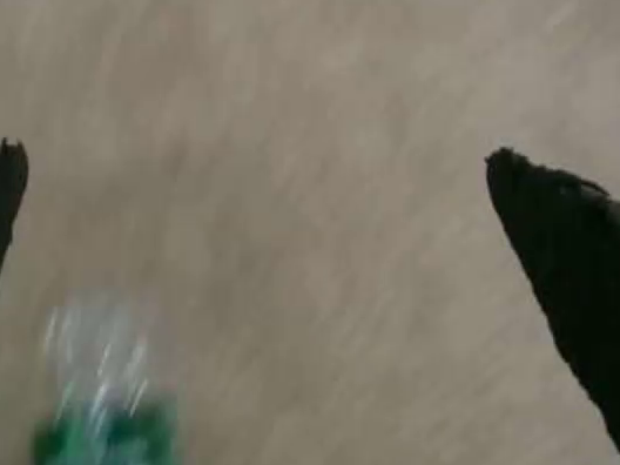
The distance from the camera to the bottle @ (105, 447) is 8.5 inches.
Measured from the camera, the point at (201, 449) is 11.6 inches away.
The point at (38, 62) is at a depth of 12.2 inches.
